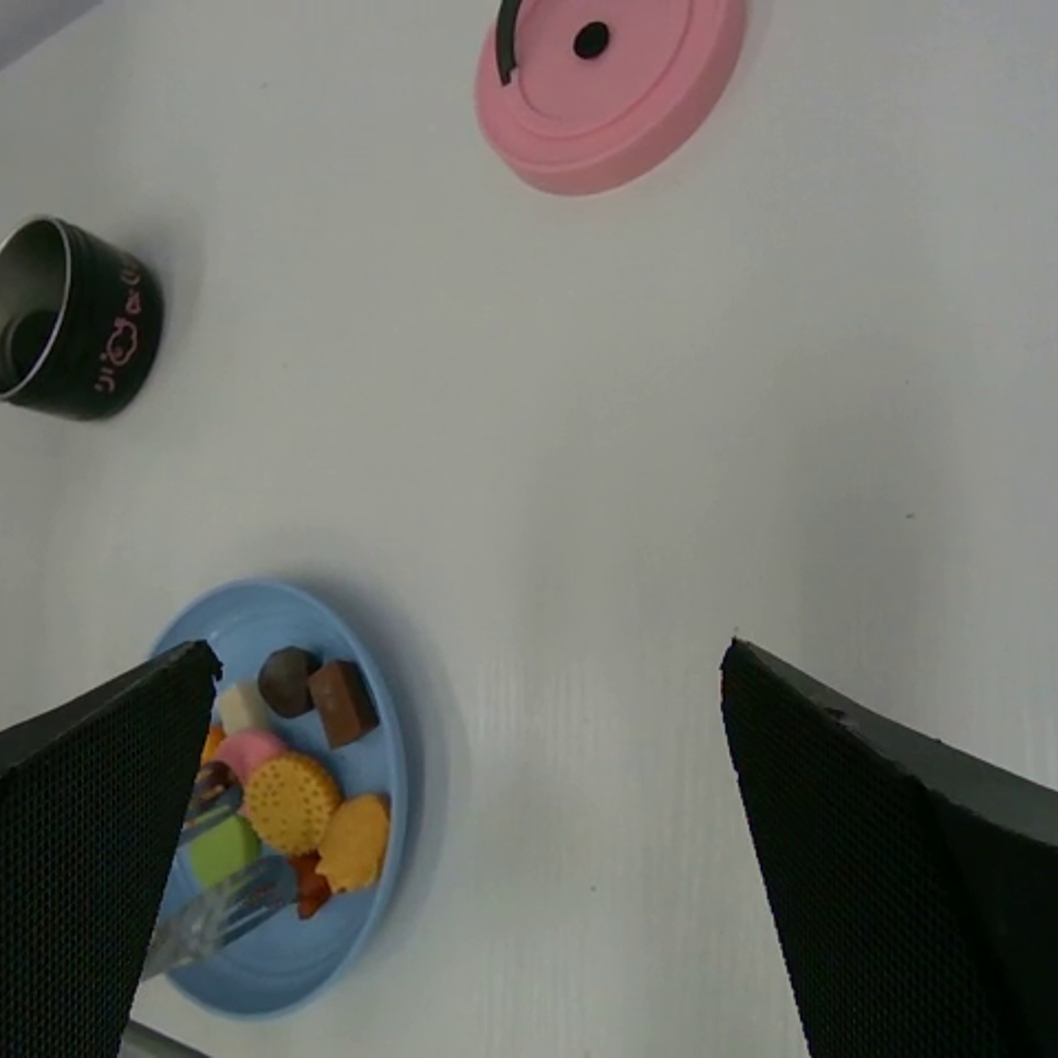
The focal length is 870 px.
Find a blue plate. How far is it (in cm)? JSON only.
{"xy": [265, 975], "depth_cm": 39.3}
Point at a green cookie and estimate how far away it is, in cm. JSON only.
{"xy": [230, 847], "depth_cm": 41.6}
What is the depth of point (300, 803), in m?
0.388
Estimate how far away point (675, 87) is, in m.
0.342
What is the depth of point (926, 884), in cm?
7.4
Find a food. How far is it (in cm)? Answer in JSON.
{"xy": [294, 794], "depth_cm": 39.0}
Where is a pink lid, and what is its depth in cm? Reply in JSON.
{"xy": [594, 89], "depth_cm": 36.4}
